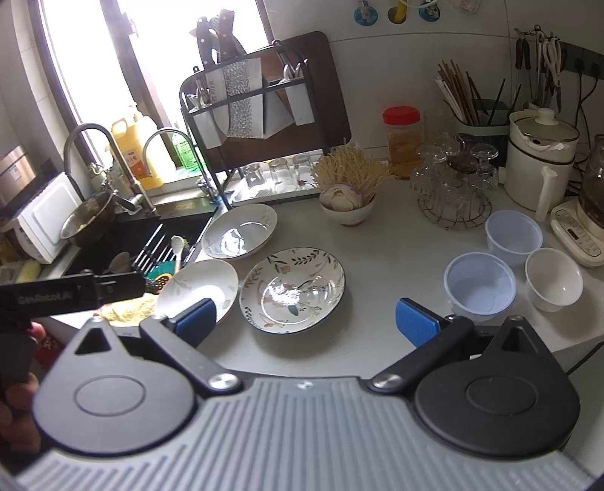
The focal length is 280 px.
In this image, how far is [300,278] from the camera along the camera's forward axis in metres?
0.50

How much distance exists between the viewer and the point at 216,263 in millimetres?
544

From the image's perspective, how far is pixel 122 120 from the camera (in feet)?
2.62

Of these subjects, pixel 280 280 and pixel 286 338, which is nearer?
pixel 286 338

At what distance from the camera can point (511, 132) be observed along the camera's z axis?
1.486 feet

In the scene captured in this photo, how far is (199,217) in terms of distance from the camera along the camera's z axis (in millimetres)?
799

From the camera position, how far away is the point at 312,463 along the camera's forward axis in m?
0.03

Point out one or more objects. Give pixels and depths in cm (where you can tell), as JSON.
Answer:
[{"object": "small white bowl", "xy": [554, 279]}, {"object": "white leaf-print plate", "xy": [198, 289], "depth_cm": 54.5}, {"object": "glass stand", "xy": [453, 188]}]

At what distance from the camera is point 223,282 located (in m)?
0.53

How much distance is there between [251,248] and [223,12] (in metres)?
0.51

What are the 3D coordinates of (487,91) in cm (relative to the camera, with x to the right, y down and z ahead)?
(47.8, -36.8, 55.1)

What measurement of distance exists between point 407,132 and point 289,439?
67.2cm

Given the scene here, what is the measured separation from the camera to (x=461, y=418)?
0.127ft

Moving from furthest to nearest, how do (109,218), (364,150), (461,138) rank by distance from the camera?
1. (109,218)
2. (364,150)
3. (461,138)

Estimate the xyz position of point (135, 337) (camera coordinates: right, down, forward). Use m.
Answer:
(-0.056, 0.034, 0.075)

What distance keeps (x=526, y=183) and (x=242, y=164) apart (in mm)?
708

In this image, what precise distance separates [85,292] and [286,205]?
58.7 cm

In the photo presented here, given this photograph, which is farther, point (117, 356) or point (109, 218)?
point (109, 218)
